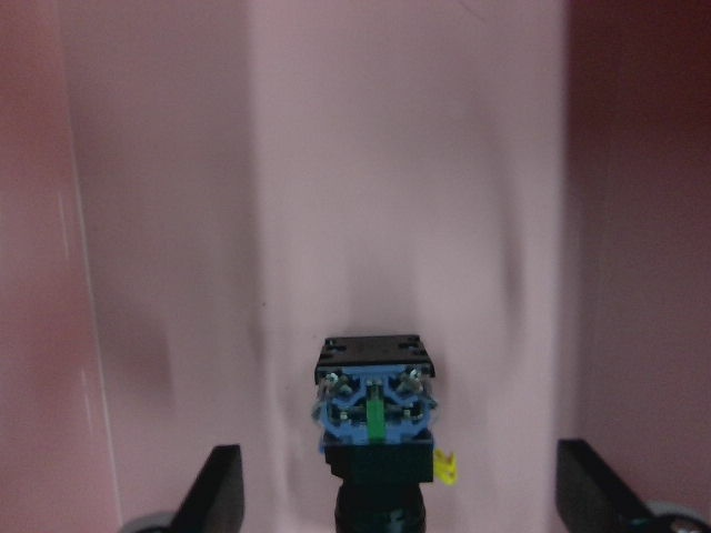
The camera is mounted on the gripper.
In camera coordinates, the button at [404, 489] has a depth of 6in.
